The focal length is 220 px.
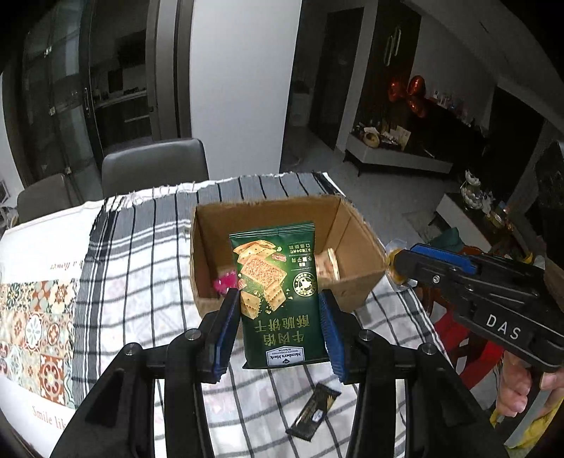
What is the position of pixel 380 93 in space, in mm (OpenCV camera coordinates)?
(1139, -1658, 1842)

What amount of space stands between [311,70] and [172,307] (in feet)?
11.999

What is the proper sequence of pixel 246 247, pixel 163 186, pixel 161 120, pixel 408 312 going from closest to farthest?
pixel 246 247 < pixel 408 312 < pixel 163 186 < pixel 161 120

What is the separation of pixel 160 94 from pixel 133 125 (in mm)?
2001

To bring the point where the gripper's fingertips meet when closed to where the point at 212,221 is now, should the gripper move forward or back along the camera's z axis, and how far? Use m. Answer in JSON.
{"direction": "forward", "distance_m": 0.173}

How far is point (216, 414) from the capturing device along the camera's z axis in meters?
0.221

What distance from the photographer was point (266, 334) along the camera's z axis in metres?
0.110

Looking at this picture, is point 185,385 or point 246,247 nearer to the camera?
point 185,385

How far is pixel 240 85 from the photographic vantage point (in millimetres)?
999

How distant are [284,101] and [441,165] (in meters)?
2.706

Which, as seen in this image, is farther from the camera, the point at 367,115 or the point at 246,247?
the point at 367,115

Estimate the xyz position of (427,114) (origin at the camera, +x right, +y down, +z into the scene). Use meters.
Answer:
(1.910, -1.616, 1.952)

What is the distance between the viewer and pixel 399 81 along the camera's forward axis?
1676 millimetres

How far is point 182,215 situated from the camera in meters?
0.488

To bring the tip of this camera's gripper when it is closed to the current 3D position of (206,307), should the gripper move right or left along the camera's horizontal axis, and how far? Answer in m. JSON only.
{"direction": "left", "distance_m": 0.072}

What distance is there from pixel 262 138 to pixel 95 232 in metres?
1.157

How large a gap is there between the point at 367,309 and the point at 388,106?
101.95 inches

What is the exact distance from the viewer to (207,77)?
902mm

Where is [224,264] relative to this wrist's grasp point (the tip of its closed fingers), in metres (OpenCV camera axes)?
(-0.099, 0.009, 0.252)

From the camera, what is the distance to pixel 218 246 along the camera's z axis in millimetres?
346

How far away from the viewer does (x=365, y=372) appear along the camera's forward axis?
6.2 cm

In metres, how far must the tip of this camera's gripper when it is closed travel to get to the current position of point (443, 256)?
0.128

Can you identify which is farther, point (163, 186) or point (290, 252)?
point (163, 186)

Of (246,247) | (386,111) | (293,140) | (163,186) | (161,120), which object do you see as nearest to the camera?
(246,247)

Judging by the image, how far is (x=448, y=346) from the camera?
1.477 feet

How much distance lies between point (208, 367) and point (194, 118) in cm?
134.9

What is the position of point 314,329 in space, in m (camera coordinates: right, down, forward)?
(0.020, 0.050, 0.111)
